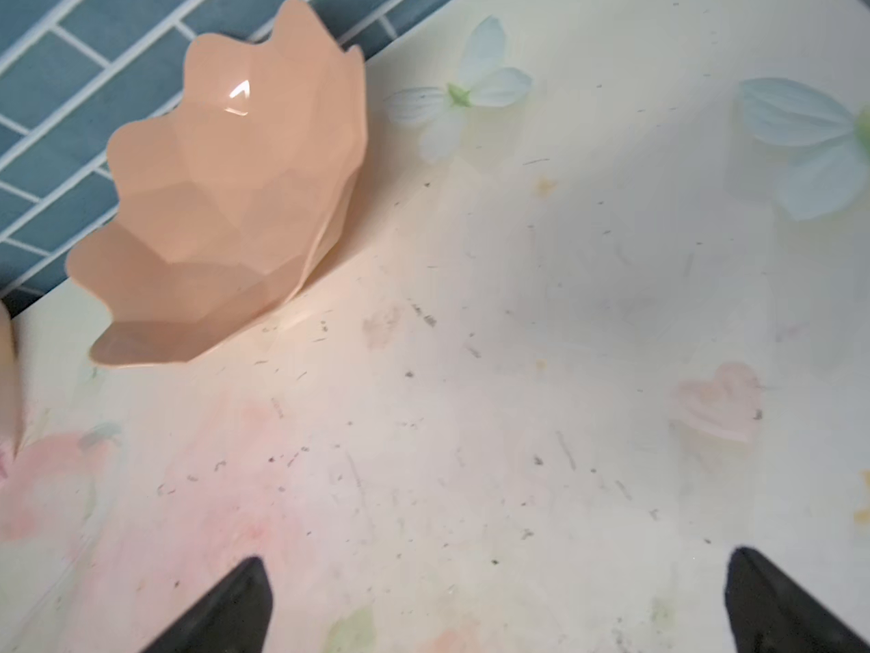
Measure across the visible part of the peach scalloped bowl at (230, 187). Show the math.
Physical size ≈ 23.8 cm
Opposite edges: (111, 322), (344, 50)
Size in the image = √((344 − 111)² + (322 − 50)²) = 358 px
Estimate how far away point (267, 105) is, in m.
0.375
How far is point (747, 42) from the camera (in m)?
0.262
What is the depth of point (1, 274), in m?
0.472
